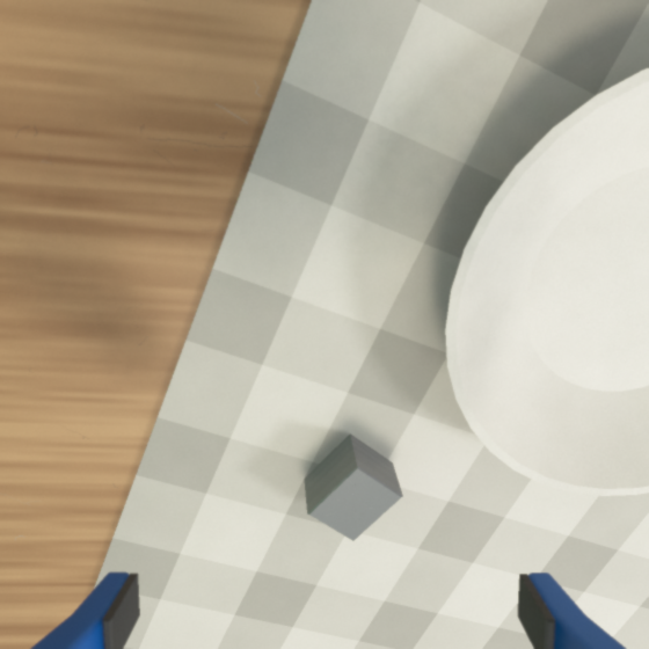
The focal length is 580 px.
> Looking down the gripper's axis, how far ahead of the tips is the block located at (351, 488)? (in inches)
2.2 inches forward.
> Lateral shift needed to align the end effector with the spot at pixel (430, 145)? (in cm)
Maybe 2.9 centimeters right.
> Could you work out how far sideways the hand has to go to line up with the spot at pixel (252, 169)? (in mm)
It comes to 22 millimeters left.
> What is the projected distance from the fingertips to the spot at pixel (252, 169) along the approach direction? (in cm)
Still 4.0 centimeters.
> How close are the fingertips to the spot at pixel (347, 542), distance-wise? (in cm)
The gap is 9.3 centimeters.
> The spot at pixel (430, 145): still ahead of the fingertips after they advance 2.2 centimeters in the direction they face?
Yep
